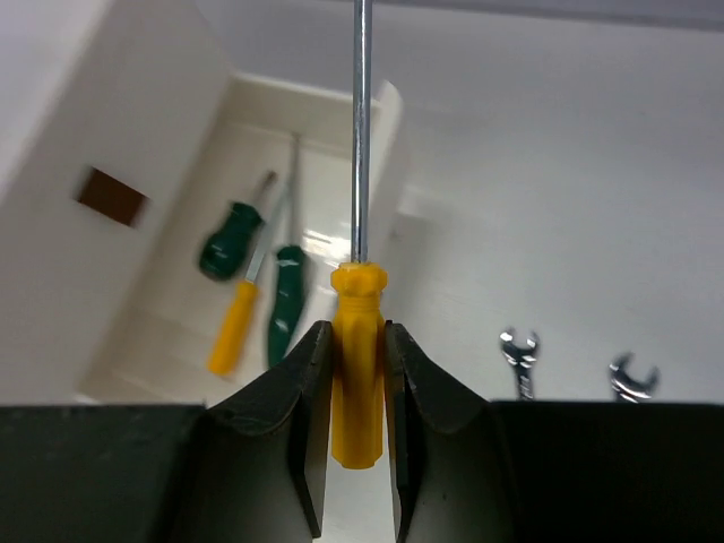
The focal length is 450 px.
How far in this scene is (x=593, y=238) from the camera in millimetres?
370

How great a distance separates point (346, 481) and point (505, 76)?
0.401 metres

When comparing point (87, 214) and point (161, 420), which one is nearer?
point (161, 420)

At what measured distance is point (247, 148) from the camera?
0.376 m

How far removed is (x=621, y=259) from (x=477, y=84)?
215 mm

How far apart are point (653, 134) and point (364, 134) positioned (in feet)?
1.194

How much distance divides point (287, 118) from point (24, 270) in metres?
0.210

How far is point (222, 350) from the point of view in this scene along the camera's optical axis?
0.312 metres

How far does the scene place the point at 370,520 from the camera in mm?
352

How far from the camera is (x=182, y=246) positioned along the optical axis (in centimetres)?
35.5

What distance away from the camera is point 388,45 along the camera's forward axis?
481 millimetres

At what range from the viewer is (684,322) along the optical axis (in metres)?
0.336

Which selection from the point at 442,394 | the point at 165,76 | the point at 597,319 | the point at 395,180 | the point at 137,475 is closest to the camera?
the point at 137,475

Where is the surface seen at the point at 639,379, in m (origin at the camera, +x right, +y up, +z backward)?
(0.213, -0.083, -0.333)

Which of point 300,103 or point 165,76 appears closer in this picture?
point 165,76

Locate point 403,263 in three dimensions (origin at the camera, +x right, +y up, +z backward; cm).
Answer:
(4.1, 0.6, -40.6)

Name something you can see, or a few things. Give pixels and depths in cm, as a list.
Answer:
- yellow screwdriver (359, 339): 13.0 cm

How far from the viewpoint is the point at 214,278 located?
344mm
